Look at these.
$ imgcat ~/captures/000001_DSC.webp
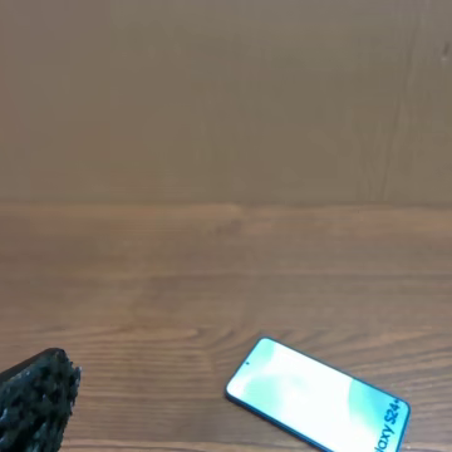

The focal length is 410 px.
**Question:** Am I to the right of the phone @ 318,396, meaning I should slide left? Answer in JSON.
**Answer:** {"estimate": false}

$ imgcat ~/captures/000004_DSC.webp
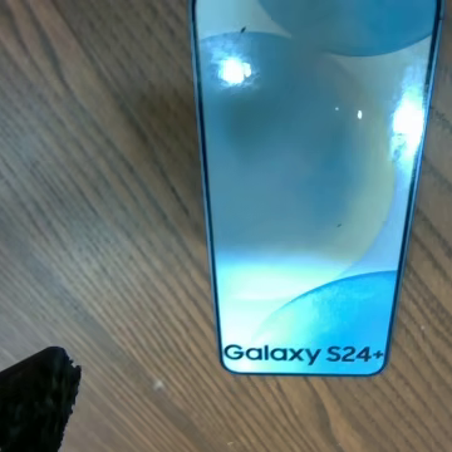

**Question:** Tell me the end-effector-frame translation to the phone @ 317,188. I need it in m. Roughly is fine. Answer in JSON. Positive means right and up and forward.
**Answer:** {"right_m": 0.02, "up_m": 0.02, "forward_m": 0.06}

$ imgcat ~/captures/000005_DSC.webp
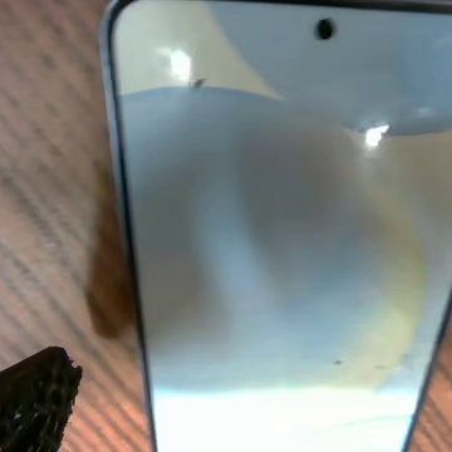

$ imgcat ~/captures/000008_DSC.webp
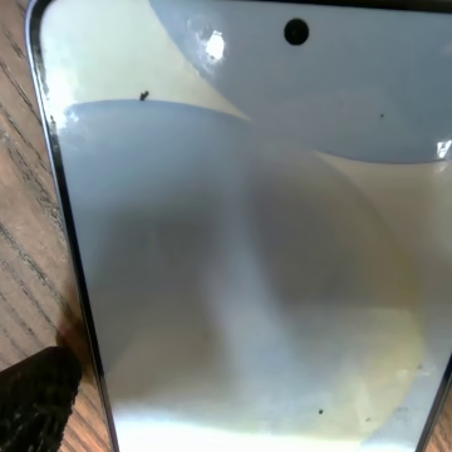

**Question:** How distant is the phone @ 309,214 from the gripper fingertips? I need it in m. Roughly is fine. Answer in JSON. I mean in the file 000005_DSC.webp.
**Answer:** {"estimate_m": 0.04}

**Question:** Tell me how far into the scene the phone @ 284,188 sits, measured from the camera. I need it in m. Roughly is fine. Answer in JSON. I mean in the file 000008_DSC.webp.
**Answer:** {"estimate_m": 0.07}

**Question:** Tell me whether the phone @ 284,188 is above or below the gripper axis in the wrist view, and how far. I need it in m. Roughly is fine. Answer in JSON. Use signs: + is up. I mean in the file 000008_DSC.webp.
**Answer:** {"up_m": 0.05}

